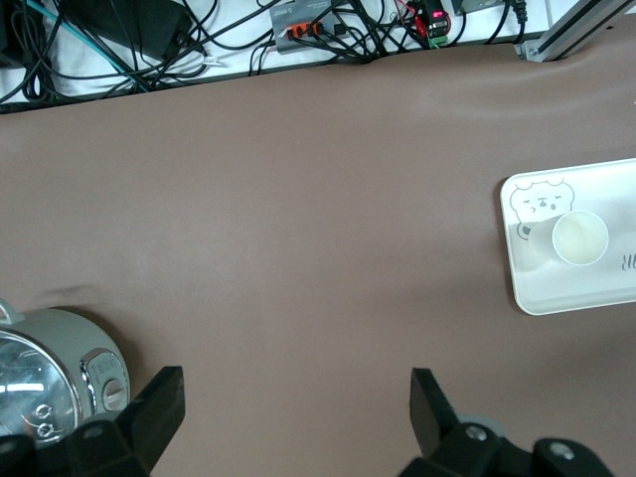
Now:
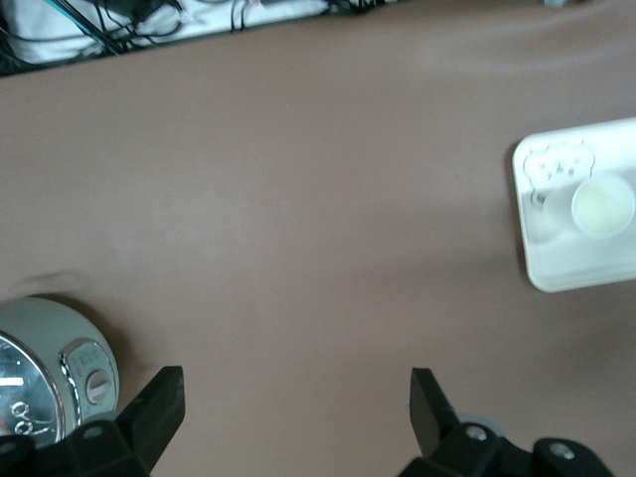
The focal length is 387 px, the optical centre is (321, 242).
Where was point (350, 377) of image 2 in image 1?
[349, 393]
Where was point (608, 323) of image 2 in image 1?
[590, 347]
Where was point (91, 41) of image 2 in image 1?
[124, 79]
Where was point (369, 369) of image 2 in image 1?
[367, 385]
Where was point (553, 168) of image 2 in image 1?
[536, 203]
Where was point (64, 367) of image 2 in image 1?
[84, 374]
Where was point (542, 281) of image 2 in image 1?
[528, 306]
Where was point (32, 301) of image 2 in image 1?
[54, 312]
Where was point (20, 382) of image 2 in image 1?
[41, 387]
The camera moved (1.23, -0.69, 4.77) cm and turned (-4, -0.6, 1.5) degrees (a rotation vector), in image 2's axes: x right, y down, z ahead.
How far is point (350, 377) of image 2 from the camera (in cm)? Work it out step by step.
In image 1: (349, 393)
Lens distortion: small
Without the rotation = (349, 393) rotated by (4, 0.6, -1.5) degrees = (356, 362)
Disparity in y = 362 - 377 = -15 px
Pixels from centre = 362 - 242 = 120 px
Depth = (focal length * move down - pixels from centre * move ahead) / disparity = (387 * (-0.69) - 120 * 4.77) / (-15) = (-267.03 - 572.4) / (-15) = -839.43 / (-15) = 56.0 cm
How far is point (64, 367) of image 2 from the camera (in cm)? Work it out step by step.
In image 1: (84, 374)
Lens distortion: small
Without the rotation = (84, 374) rotated by (4, 0.6, -1.5) degrees = (98, 350)
Disparity in x = 98 - 64 = 34 px
Pixels from centre = 98 - 321 = -223 px
Depth = (focal length * move right - pixels from centre * move ahead) / disparity = (387 * 1.23 - (-223) * 4.77) / 34 = (476.01 - (-1063.71)) / 34 = 1539.72 / 34 = 45.3 cm
